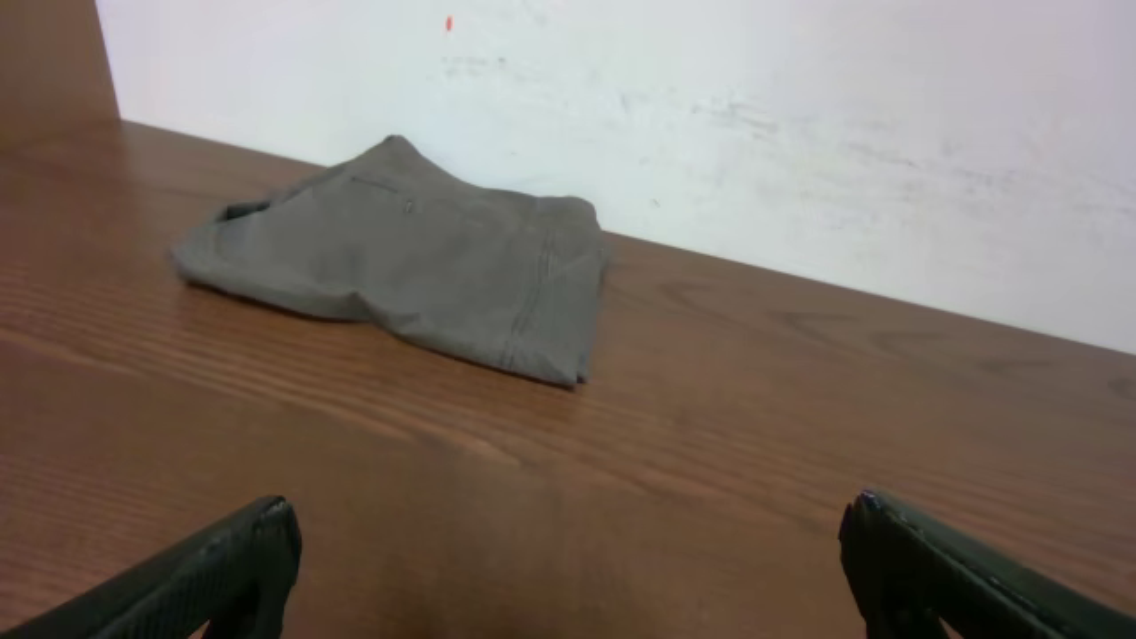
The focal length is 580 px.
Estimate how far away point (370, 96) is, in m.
0.560
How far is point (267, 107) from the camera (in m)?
0.577
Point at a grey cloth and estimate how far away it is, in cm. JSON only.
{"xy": [412, 251], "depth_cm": 43.1}
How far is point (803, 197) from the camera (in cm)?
56.7
